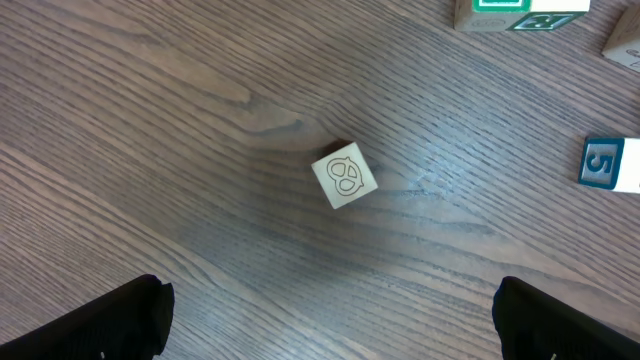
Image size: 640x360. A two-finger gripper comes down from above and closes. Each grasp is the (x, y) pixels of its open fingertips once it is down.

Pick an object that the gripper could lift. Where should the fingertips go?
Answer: [[309, 190], [381, 155]]

